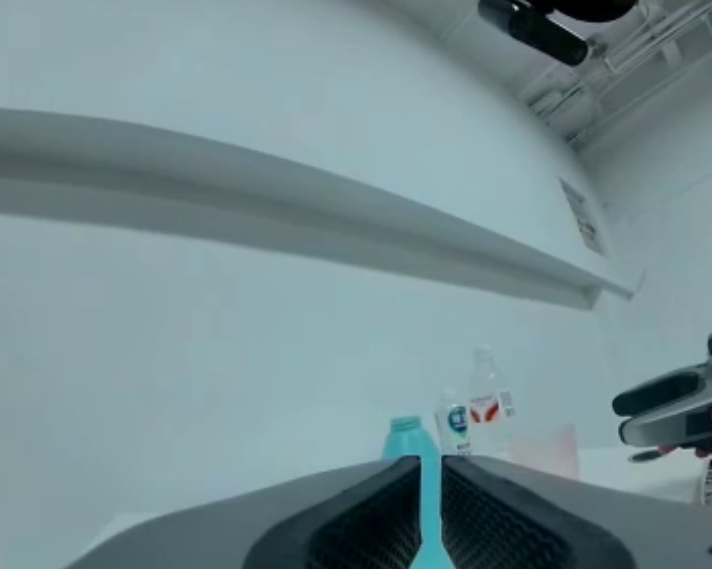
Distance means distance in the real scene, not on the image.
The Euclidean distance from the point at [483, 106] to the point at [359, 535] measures 1.97 metres.
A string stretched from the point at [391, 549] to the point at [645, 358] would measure 2.67 metres.
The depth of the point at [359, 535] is 0.07 metres.
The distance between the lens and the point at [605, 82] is 1.85 metres.
